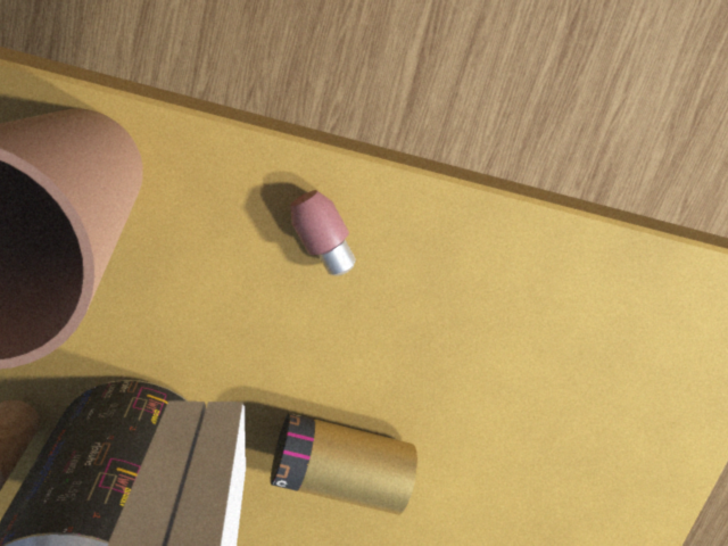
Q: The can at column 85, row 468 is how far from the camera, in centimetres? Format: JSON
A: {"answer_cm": 27.7}
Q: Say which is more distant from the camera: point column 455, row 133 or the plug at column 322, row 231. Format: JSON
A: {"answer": "point column 455, row 133"}
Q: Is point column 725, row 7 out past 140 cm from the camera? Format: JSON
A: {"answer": false}
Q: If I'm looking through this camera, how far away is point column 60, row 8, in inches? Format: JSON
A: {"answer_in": 39.1}
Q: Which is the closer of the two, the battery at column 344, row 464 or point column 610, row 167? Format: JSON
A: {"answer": "battery at column 344, row 464"}
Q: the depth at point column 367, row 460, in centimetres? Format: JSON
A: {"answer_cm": 33.4}
